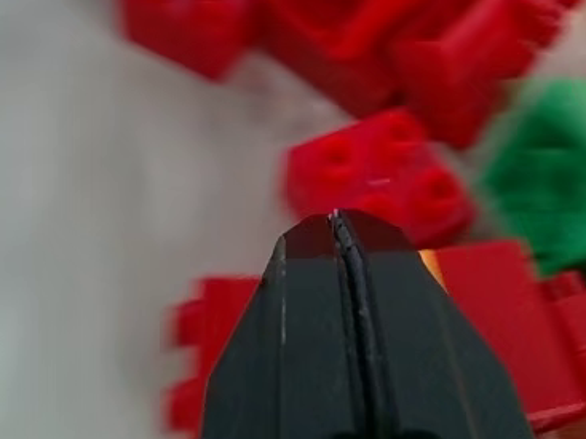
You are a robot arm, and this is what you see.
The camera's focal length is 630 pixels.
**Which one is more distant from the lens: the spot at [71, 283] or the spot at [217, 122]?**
The spot at [217, 122].

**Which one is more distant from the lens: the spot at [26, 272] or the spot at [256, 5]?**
The spot at [256, 5].

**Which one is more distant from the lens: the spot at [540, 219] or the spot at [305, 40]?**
The spot at [305, 40].

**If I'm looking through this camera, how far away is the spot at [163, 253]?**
13.5 centimetres.

